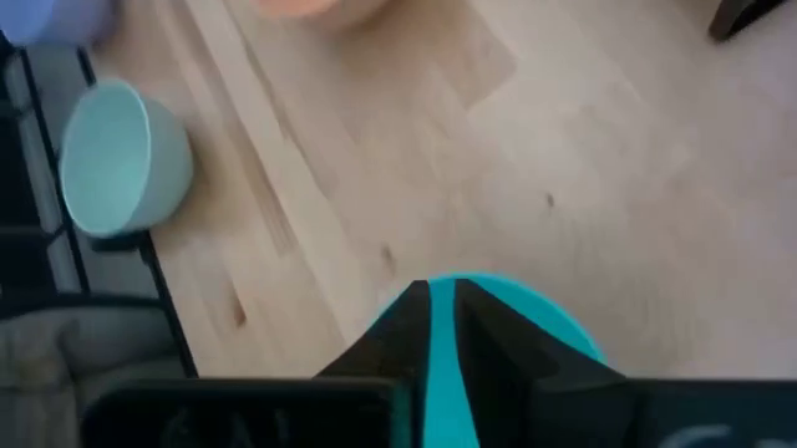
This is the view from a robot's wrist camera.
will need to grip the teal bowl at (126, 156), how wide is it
about 130 mm
